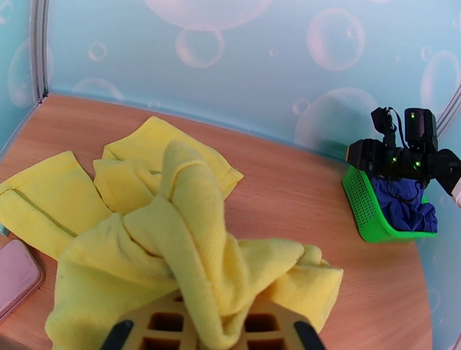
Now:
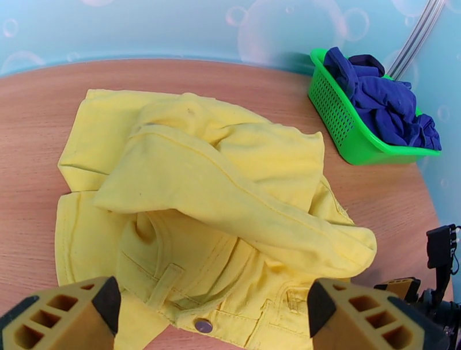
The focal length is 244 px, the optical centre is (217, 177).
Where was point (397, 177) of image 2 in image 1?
[398, 253]
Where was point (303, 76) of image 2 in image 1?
[341, 164]
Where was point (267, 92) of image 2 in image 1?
[314, 178]
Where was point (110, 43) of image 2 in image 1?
[192, 103]
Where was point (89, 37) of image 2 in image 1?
[174, 91]
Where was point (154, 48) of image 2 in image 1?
[228, 118]
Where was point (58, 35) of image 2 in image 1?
[145, 79]
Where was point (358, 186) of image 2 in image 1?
[369, 259]
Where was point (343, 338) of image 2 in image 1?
on the gripper
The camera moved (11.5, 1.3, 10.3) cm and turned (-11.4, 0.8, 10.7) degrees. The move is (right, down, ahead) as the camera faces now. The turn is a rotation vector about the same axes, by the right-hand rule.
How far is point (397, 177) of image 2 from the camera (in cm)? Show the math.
In image 1: (398, 253)
Lens distortion: too large to triangulate
Estimated depth ≈ 39.0 cm
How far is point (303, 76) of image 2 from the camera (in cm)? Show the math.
In image 1: (341, 164)
Lens distortion: too large to triangulate
Estimated depth ≈ 50.0 cm
